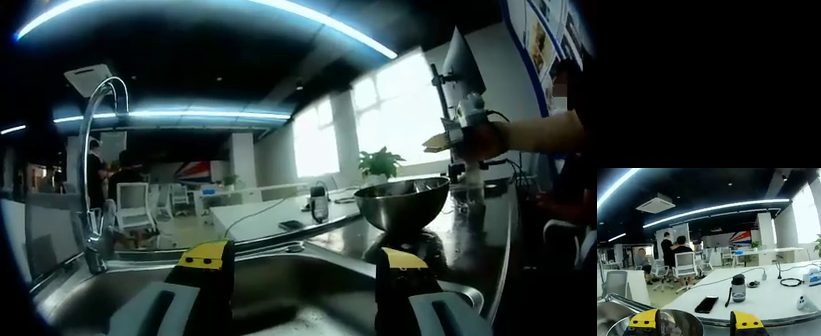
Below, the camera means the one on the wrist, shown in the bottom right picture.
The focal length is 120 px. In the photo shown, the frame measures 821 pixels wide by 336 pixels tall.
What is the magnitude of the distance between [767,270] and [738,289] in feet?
2.223

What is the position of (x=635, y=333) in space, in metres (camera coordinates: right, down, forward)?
(-0.047, 0.054, 0.053)

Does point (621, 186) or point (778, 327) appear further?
point (621, 186)

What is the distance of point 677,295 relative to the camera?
8.413ft

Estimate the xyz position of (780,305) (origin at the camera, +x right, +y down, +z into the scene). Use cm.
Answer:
(32.5, 23.4, 42.7)

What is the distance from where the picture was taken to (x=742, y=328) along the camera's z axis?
73 mm

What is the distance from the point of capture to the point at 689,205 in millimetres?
3699

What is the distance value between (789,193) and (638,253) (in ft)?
18.834

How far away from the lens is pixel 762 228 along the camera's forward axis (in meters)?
4.563

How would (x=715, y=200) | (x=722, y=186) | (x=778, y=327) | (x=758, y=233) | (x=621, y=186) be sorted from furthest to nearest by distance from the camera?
(x=758, y=233) > (x=715, y=200) > (x=722, y=186) > (x=621, y=186) > (x=778, y=327)

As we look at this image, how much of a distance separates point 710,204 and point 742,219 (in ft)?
5.861

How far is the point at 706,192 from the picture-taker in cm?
310.2

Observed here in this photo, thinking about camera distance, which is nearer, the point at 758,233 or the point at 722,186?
the point at 722,186

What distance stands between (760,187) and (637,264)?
15.582 ft

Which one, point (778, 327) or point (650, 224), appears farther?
point (650, 224)

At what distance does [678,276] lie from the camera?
2559 millimetres

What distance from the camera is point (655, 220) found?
4.163 m

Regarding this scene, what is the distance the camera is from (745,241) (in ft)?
15.789

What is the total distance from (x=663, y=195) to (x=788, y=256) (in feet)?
14.451

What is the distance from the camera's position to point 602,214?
258.7cm

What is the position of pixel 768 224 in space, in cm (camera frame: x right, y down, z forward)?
(253.3, -114.0, 454.1)

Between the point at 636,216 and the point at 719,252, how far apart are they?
340.3 cm

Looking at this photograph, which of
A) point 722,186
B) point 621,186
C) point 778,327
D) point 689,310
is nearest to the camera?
point 778,327
